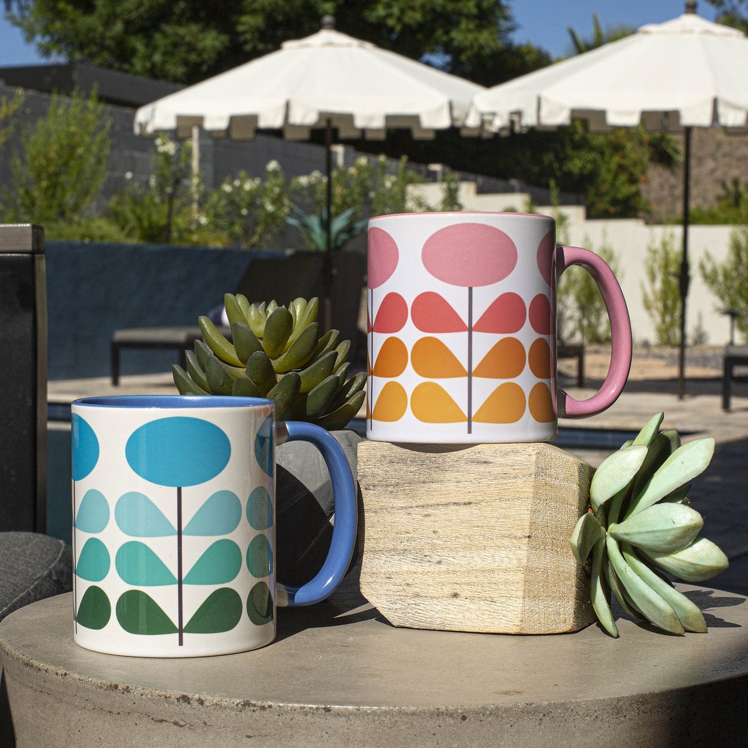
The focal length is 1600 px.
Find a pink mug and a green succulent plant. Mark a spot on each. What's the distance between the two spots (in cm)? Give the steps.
Pink mug: pixel (474, 328), depth ≈ 68.8 cm
Green succulent plant: pixel (647, 531), depth ≈ 65.3 cm
Offset across the image ≈ 10.8 cm
Depth offset = 68.8 - 65.3 = 3.5 cm
Straight-line distance = sqrt(offset across the image^2 + depth offset^2) = sqrt(10.8^2 + 3.5^2) = 11.4 cm
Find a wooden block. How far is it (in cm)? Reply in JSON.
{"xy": [473, 535], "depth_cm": 67.7}
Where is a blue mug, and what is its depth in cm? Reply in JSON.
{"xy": [188, 523], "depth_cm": 62.7}
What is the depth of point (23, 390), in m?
0.96
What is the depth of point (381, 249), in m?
0.71
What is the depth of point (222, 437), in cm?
63.1
